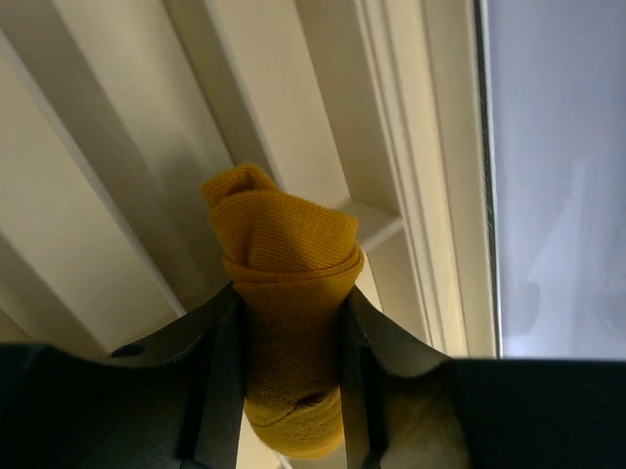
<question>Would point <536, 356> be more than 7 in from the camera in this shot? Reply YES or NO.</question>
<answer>YES.</answer>
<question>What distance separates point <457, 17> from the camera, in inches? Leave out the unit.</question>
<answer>6.1</answer>
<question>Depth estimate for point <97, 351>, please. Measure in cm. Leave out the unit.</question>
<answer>17.3</answer>
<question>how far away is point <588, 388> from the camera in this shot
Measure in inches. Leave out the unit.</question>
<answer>1.3</answer>
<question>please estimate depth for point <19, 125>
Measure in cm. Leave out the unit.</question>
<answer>13.4</answer>
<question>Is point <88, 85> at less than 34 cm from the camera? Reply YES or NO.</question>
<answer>YES.</answer>
